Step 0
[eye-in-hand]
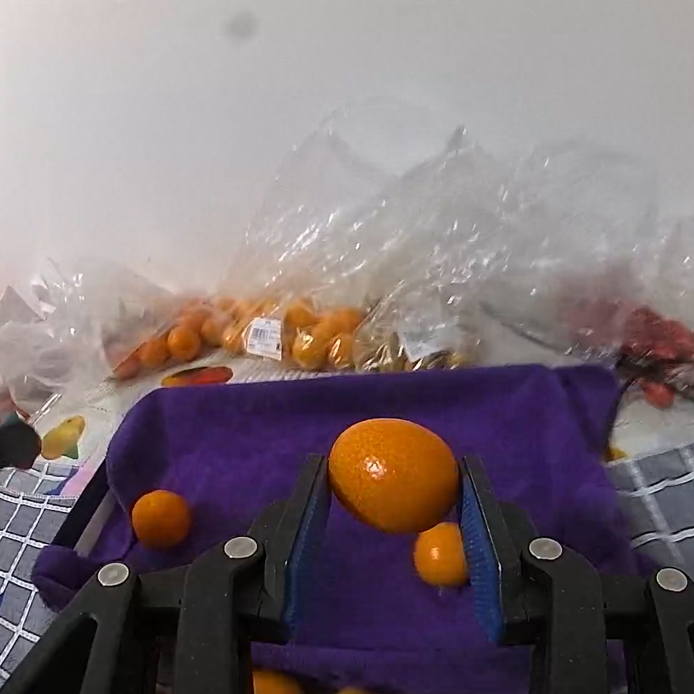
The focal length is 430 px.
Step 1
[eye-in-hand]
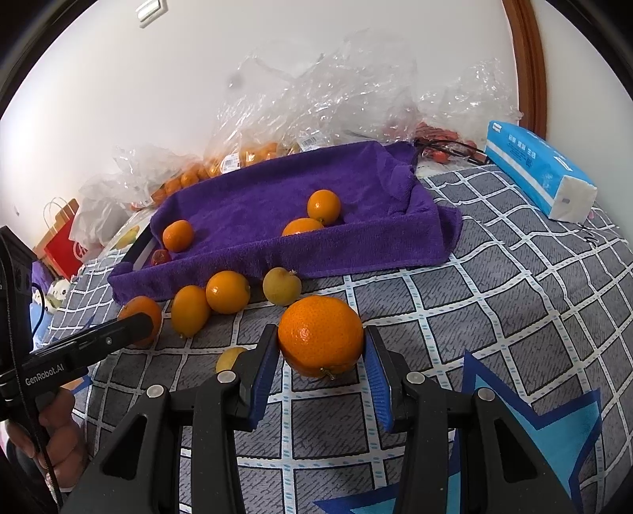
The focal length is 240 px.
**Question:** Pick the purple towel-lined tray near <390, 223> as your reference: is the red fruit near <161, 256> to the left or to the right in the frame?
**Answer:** left

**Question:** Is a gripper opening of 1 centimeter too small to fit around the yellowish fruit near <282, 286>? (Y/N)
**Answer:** Y

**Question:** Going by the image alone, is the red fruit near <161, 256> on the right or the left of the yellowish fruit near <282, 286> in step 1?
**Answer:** left

